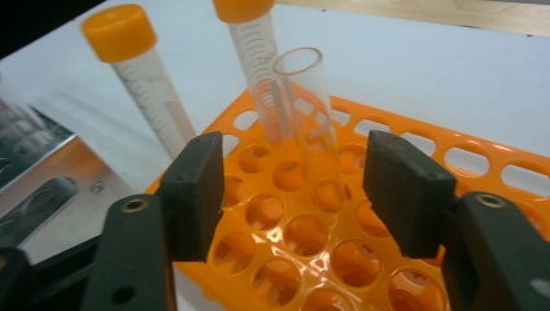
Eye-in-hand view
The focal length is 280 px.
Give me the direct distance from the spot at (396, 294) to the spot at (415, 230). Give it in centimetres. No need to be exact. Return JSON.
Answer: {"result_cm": 4}
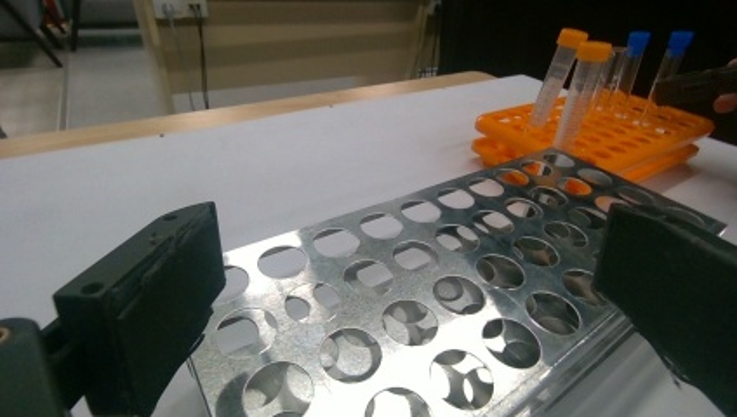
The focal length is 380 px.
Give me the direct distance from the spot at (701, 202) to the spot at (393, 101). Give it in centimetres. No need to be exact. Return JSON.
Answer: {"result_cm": 35}
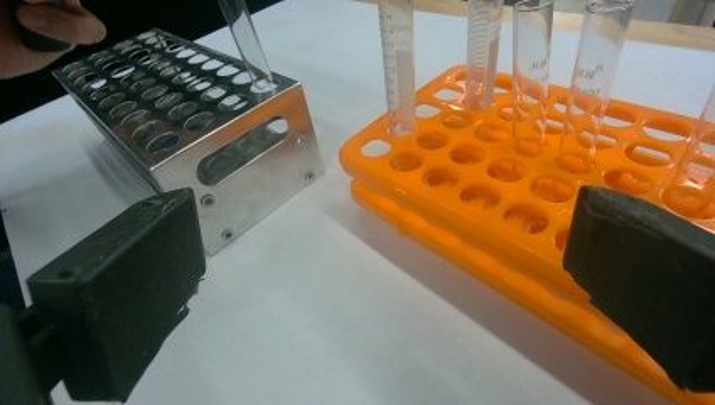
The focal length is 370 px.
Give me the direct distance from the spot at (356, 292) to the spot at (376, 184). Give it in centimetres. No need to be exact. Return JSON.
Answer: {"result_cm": 6}
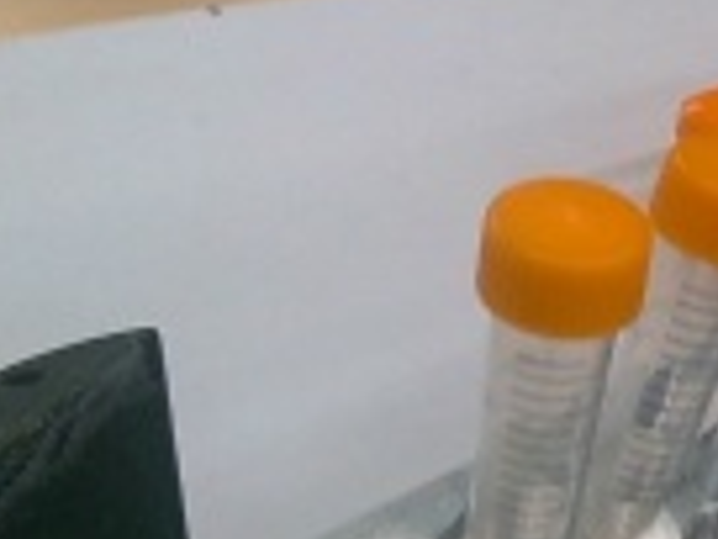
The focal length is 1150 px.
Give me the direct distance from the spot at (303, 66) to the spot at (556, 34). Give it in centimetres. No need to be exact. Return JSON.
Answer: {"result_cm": 12}
